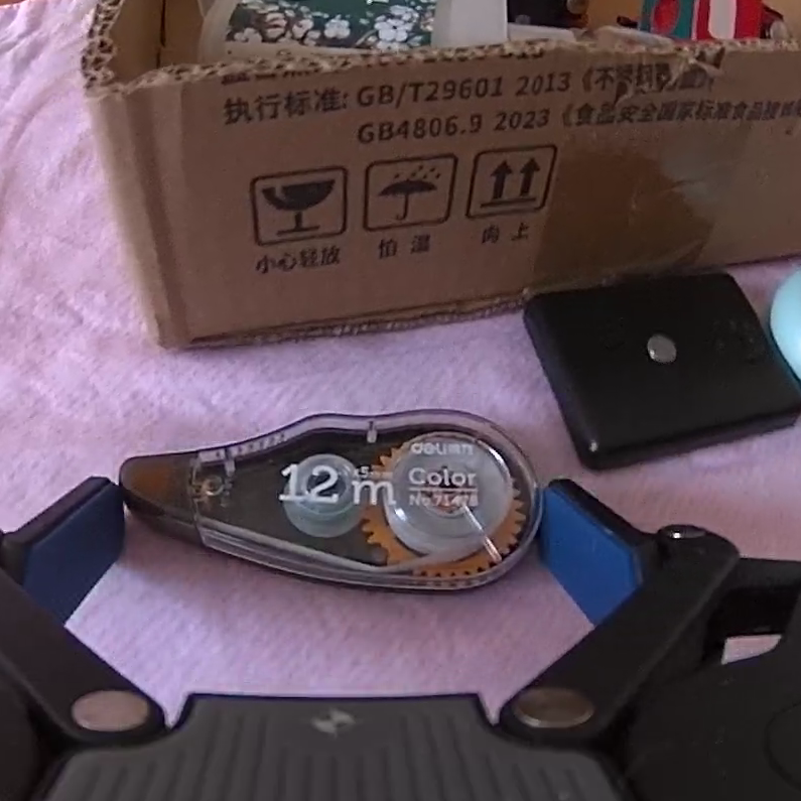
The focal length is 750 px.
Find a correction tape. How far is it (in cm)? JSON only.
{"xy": [399, 501], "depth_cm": 14.1}
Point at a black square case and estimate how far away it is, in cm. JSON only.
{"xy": [662, 365], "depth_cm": 17.4}
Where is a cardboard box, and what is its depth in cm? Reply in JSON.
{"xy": [292, 191], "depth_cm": 15.4}
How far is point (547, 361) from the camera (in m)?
0.179
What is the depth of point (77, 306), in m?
0.195
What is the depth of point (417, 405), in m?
0.174
